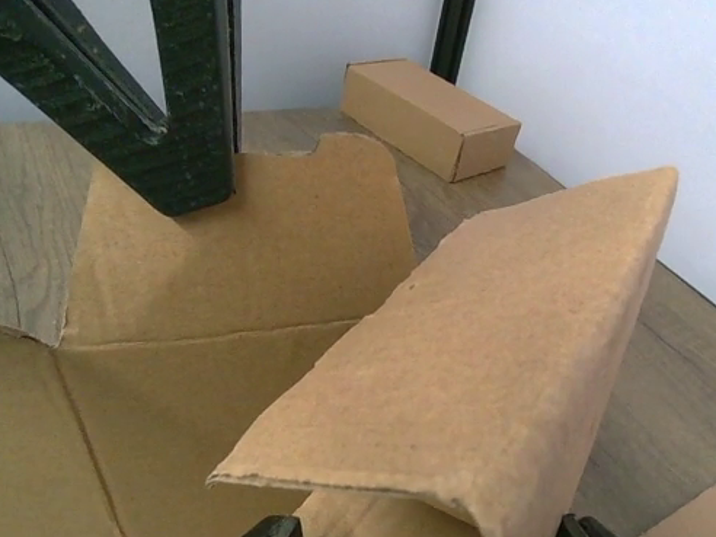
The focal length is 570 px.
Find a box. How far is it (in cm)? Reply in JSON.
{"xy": [437, 122], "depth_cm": 56.6}
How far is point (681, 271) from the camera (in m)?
0.564
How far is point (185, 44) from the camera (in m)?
0.092
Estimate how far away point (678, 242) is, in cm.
55.9
